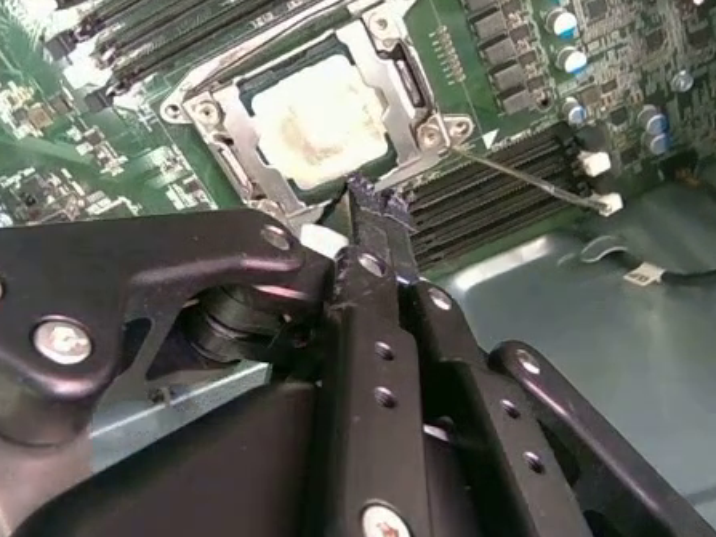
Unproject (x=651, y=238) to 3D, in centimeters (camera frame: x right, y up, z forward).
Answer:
(11.4, 1.2, 25.3)

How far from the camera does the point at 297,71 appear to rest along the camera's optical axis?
0.722ft

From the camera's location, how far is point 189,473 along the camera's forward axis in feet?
0.21

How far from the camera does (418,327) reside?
11.7cm

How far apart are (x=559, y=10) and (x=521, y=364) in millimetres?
156

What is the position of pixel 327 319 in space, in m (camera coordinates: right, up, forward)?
(-0.005, -0.008, 0.104)

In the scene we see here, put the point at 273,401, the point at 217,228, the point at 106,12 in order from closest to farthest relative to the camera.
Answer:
the point at 273,401, the point at 217,228, the point at 106,12

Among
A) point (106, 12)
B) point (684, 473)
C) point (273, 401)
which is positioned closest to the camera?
point (273, 401)

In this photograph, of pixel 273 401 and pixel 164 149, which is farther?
pixel 164 149

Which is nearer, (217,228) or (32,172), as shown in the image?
(217,228)

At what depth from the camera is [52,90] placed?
0.729ft

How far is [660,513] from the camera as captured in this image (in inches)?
3.72

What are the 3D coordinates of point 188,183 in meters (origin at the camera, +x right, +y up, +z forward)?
(-0.067, 0.034, 0.247)

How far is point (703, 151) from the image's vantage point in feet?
0.86

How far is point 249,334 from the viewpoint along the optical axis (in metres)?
0.11

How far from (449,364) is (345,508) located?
0.04 meters

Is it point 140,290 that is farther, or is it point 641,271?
point 641,271

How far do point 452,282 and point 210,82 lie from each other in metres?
0.13

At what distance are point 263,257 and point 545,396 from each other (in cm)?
5.4

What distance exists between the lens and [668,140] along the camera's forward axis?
255mm

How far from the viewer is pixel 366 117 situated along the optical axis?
232 millimetres

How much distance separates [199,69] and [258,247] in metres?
0.14

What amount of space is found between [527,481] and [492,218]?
0.20 meters
